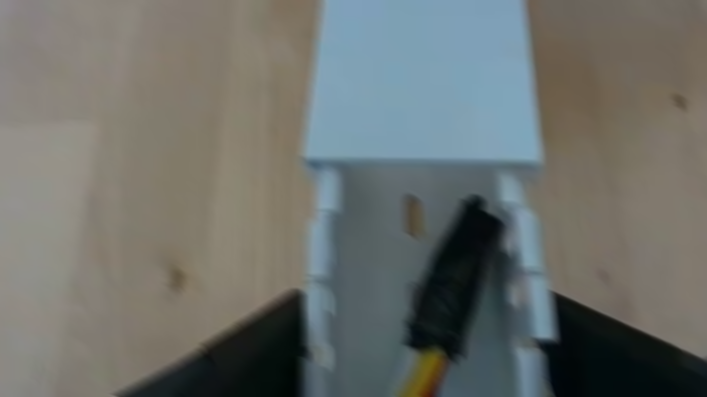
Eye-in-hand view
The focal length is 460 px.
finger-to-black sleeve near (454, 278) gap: 1.0 centimeters.
